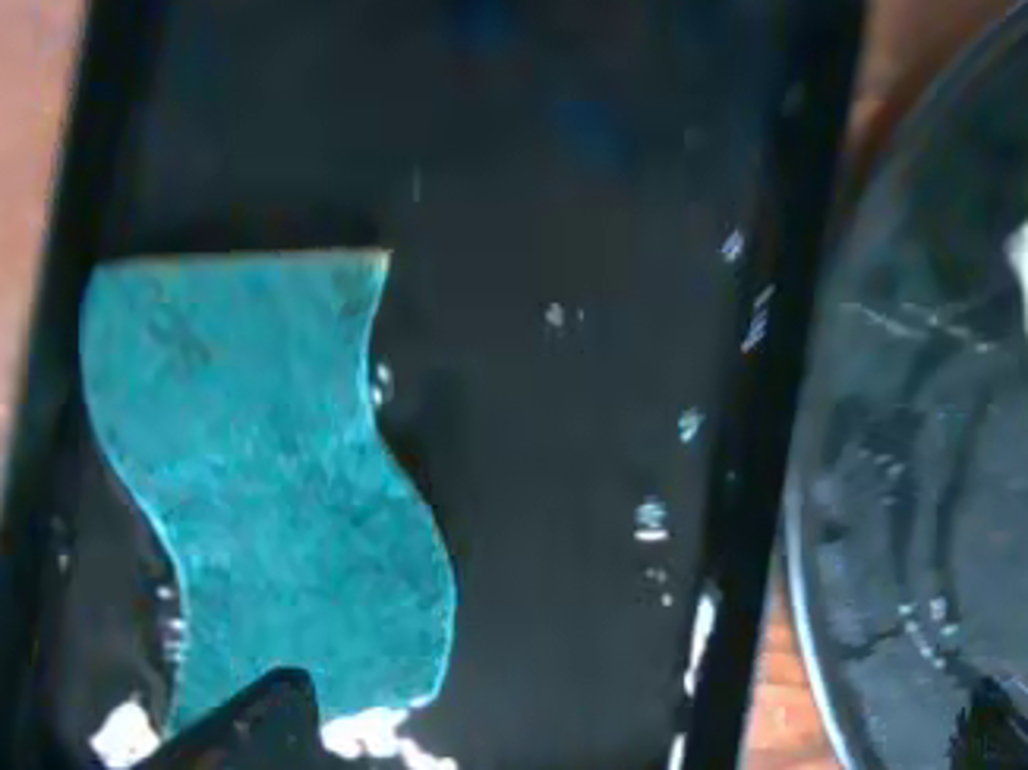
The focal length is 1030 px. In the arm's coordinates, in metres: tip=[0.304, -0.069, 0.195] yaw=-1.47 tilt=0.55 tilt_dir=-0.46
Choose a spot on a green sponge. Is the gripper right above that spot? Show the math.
Green sponge: at (225, 336)
Spot straight below the gripper: (424, 494)
Offset right in the image: about -0.049 m
Offset up in the image: about 0.041 m
Image right, in the arm's axes = (cos(yaw), sin(yaw)) = (cos(-1.47), sin(-1.47)) = (0.101, -0.995)
Image up, in the arm's axes = (-sin(yaw), cos(yaw)) = (0.995, 0.101)
Move = offset right * image right + offset up * image up = -0.049 * (0.101, -0.995) + 0.041 * (0.995, 0.101) = (0.036, 0.053) m
Target = tip + move = (0.304, -0.069) + (0.036, 0.053) = (0.340, -0.016) m
Distance to move = sqrt(0.036^2 + 0.053^2) = 0.064 m
Lined up (within 0.02 m)? 0.064 >= 0.02, so no
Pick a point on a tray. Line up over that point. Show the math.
Tray: at (468, 48)
Spot straight below the gripper: (424, 494)
Offset right in the image: about 0.012 m
Offset up in the image: about 0.120 m
Image right, in the arm's axes = (cos(yaw), sin(yaw)) = (cos(-1.47), sin(-1.47)) = (0.101, -0.995)
Image up, in the arm's axes = (-sin(yaw), cos(yaw)) = (0.995, 0.101)
Move = offset right * image right + offset up * image up = 0.012 * (0.101, -0.995) + 0.120 * (0.995, 0.101) = (0.121, 0.000) m
Target = tip + move = (0.304, -0.069) + (0.121, 0.000) = (0.425, -0.069) m
Distance to move = sqrt(0.121^2 + 0.000^2) = 0.121 m
Lined up before moving (within 0.02 m)? 0.121 >= 0.02, so no
